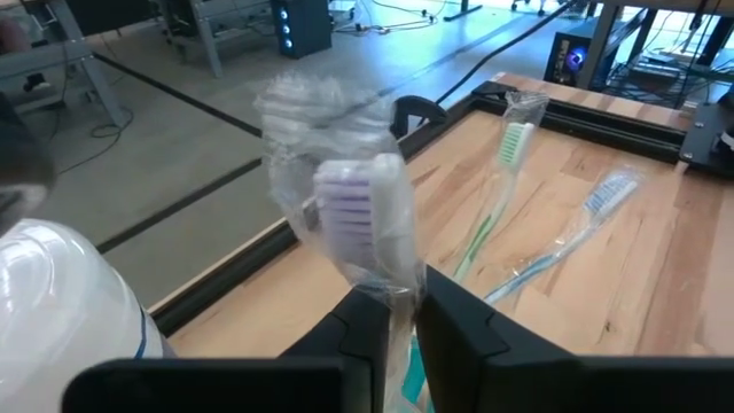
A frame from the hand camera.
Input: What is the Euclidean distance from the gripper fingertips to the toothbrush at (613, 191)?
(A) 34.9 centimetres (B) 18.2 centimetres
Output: (B)
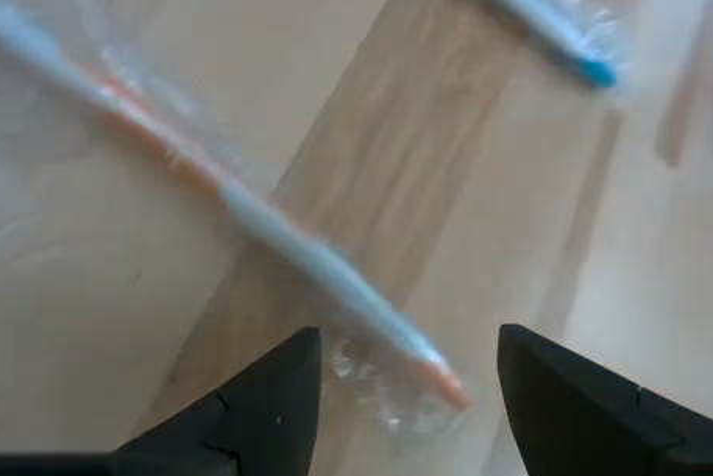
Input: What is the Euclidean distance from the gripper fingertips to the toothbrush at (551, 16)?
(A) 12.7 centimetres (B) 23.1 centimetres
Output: (A)
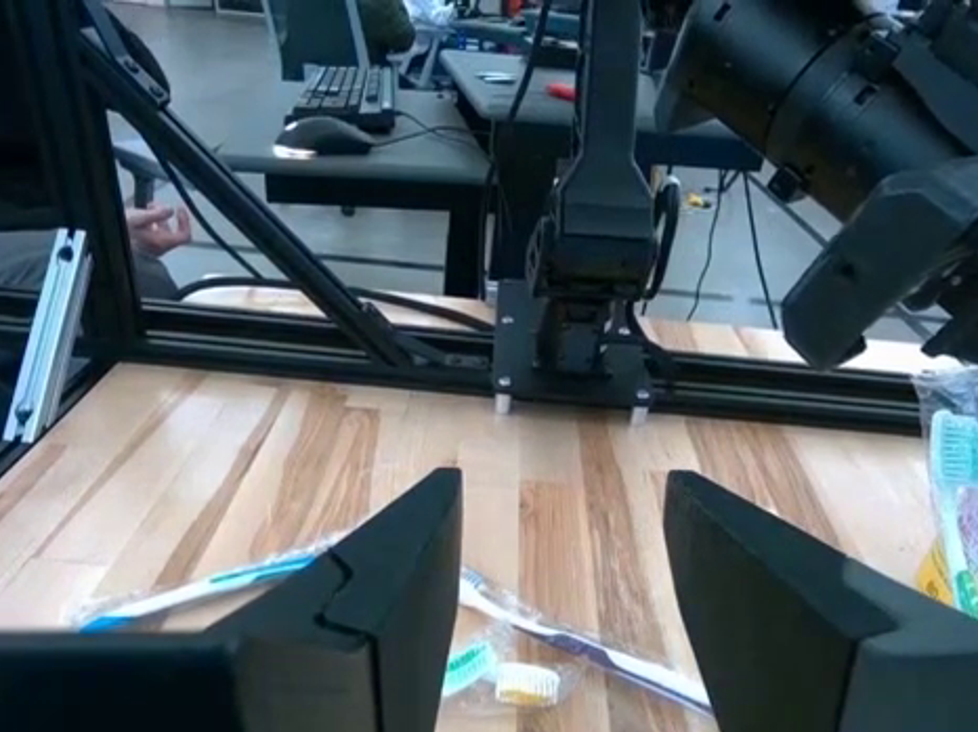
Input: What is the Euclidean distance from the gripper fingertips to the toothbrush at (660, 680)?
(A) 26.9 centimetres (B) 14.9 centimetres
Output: (A)
